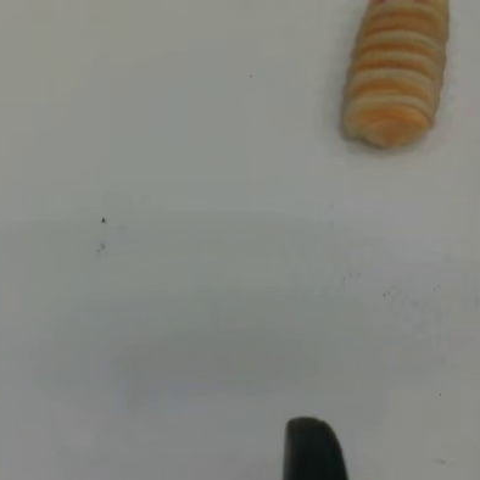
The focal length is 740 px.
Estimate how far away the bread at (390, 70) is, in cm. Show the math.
Physical span ≈ 6.2 cm
Endpoints: (351, 66), (442, 77)
Apparent span = √((442 − 351)² + (77 − 66)²) = 92 px
Distance = focal length × physical span / apparent span = 740 × 6.2 / 92 = 49.9 cm
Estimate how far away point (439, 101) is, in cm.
51.7
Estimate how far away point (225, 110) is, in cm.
54.7
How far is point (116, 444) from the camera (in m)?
0.434
